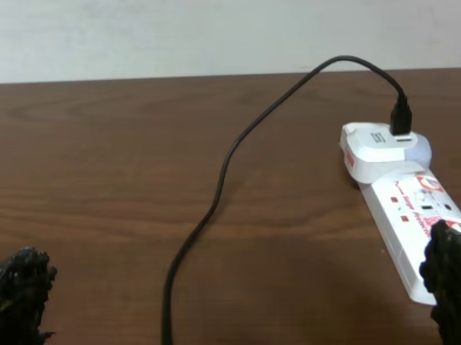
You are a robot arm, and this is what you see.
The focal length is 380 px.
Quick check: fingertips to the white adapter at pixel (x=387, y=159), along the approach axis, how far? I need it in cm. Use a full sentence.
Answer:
Projected onto the approach axis, the distance from the fingertips to the white adapter at pixel (x=387, y=159) comes to 21.4 cm.
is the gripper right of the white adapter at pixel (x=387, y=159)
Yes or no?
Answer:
no
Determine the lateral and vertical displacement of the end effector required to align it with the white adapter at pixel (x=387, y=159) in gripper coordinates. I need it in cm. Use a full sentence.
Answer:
Aligning the claw with the white adapter at pixel (x=387, y=159) in the end effector's frame takes 14.0 cm right and 8.4 cm down.
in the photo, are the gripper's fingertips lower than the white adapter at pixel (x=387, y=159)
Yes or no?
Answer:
Yes.
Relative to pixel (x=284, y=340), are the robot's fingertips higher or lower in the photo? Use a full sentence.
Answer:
In the photo, the robot's fingertips appear higher than pixel (x=284, y=340).
